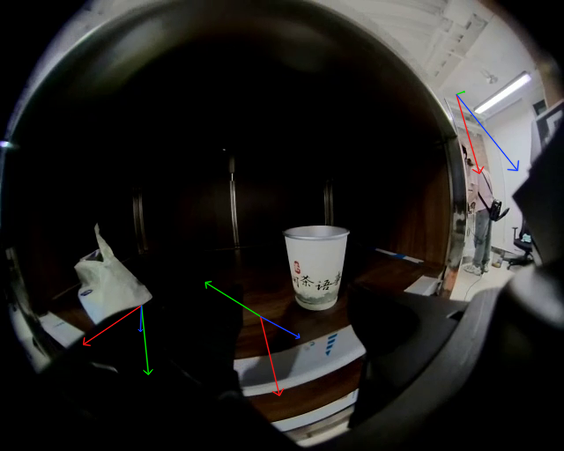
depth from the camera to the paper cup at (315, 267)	12.0 cm.
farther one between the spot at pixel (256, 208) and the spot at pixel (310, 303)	The spot at pixel (256, 208).
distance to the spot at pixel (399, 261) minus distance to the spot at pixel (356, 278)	3.1 cm.
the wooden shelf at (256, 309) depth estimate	13.3 cm.
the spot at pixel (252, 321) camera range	11.4 cm.
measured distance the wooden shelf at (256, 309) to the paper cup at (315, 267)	8.3 cm.
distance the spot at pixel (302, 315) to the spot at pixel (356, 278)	11.1 cm.
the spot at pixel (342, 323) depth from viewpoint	10.4 cm.
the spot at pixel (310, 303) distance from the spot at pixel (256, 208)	33.5 cm.
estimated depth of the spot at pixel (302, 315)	12.2 cm.
